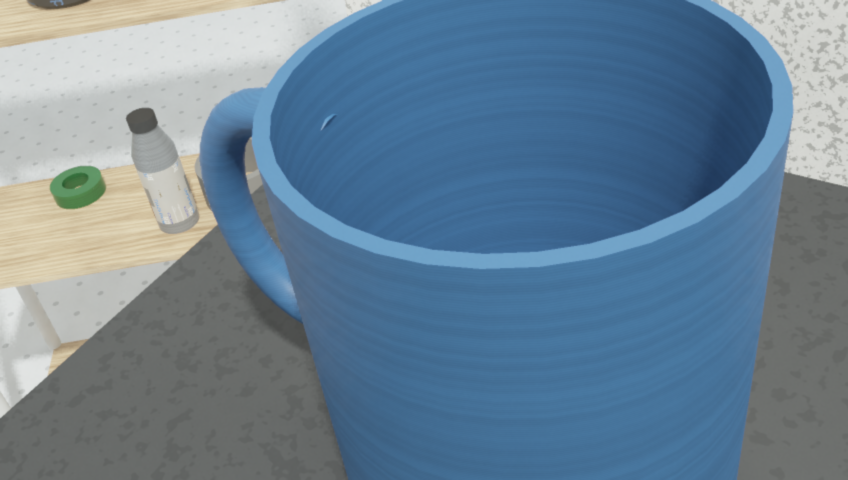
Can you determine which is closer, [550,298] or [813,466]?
[550,298]

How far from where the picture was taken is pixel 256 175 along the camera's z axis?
1.057 m

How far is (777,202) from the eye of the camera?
0.503 feet

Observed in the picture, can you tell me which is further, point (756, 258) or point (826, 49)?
point (826, 49)

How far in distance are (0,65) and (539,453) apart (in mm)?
2156

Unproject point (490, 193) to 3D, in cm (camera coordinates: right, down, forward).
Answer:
(1.6, -1.1, 22.8)

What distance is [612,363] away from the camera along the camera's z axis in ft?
0.468

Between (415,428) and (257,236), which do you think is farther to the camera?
(257,236)

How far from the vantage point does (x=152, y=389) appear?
25.5 centimetres

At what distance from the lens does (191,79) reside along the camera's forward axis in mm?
1913

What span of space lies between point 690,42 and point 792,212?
0.115m

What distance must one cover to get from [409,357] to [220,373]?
0.123 metres

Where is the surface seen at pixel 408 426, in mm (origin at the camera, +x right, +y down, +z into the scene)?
(-3, 31, 160)

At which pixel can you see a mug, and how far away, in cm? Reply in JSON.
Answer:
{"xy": [519, 175], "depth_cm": 22.5}

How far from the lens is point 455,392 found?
0.148 meters

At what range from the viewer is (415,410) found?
15.5cm

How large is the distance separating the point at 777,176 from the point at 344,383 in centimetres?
7.8

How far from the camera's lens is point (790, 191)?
0.285 m
